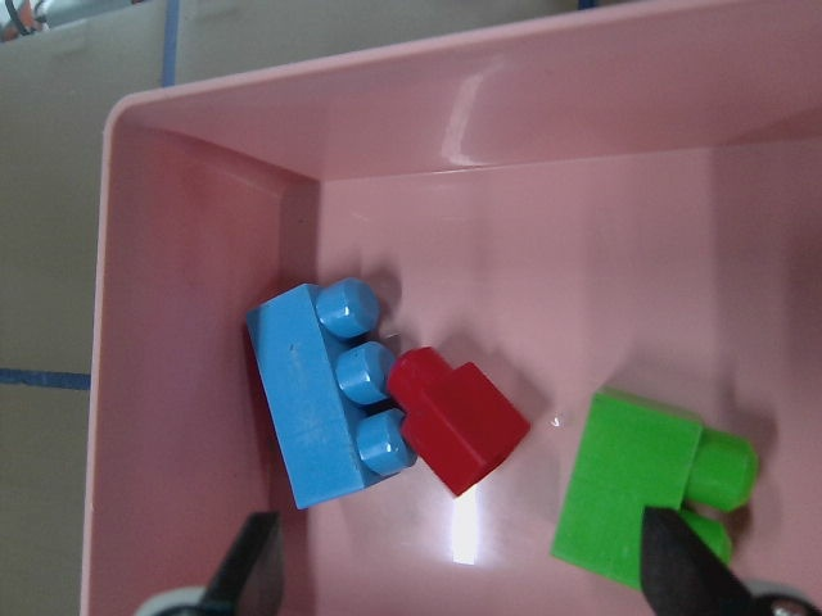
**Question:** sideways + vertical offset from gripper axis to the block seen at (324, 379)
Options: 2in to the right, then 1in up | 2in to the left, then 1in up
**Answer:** 2in to the left, then 1in up

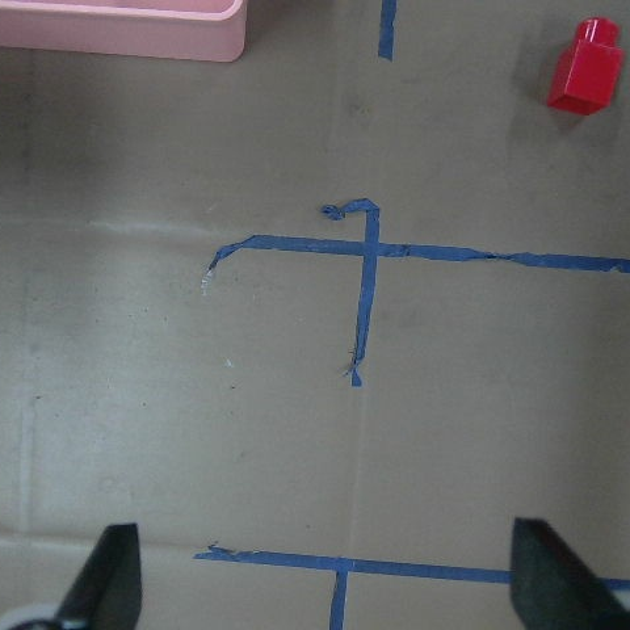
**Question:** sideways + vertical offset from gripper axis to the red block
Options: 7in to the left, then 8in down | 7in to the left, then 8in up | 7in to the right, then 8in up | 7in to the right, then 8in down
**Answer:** 7in to the right, then 8in up

